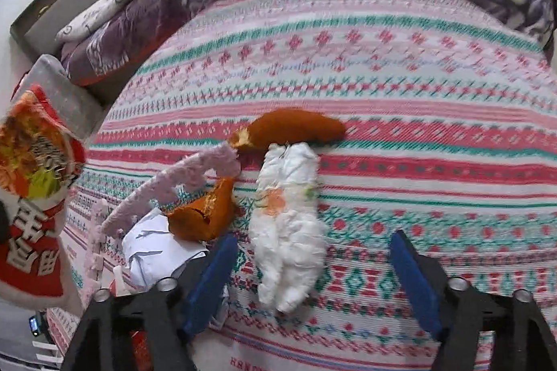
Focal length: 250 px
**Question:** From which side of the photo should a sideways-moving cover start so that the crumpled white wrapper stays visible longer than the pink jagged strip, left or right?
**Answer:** left

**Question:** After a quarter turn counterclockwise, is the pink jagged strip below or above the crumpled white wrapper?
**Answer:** below

